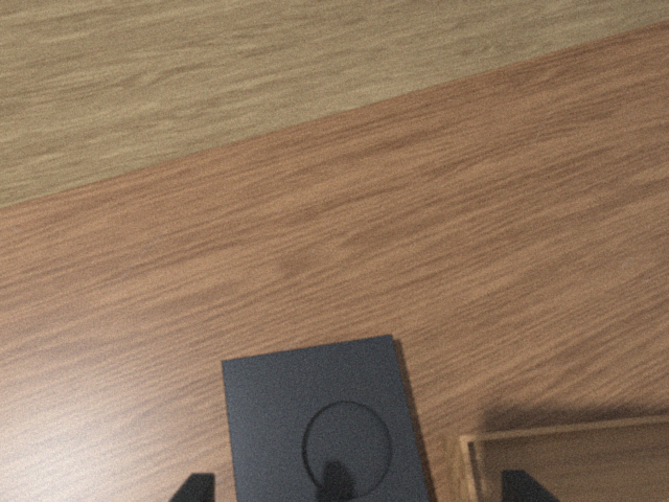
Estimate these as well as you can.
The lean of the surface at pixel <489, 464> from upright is 90 degrees.
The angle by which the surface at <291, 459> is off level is 0 degrees.
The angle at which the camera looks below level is 66 degrees.
